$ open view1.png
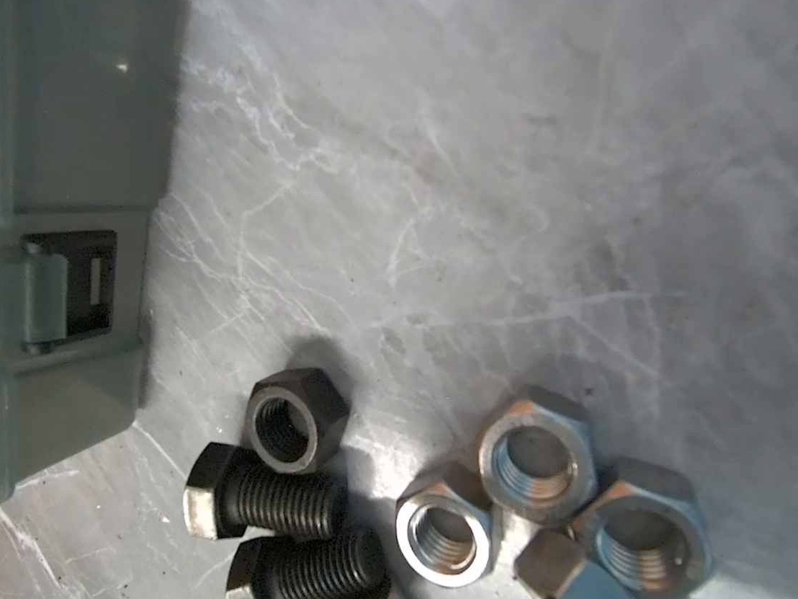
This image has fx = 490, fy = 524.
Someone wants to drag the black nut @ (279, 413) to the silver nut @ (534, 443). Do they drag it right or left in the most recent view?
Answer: right
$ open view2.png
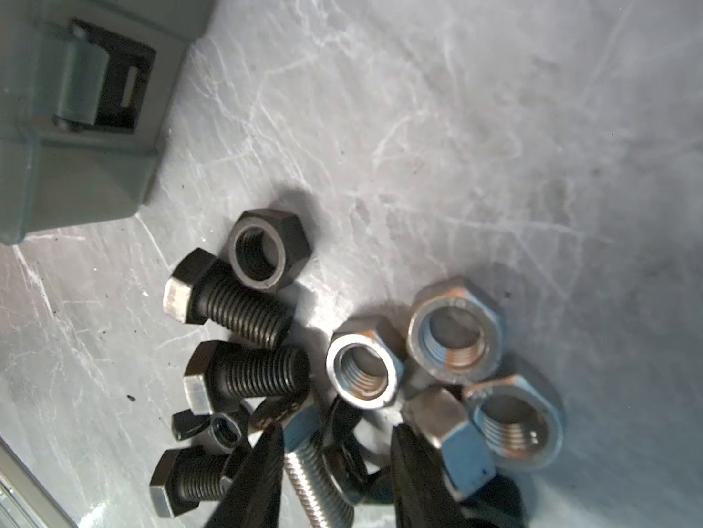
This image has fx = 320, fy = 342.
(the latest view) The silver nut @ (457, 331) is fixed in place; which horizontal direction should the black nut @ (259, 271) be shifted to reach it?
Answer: right
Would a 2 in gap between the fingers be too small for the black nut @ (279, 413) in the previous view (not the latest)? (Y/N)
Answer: N
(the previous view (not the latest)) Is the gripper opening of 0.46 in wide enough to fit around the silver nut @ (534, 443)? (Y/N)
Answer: N
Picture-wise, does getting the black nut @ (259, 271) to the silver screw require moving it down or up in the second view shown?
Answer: down
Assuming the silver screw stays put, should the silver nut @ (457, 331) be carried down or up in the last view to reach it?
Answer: down
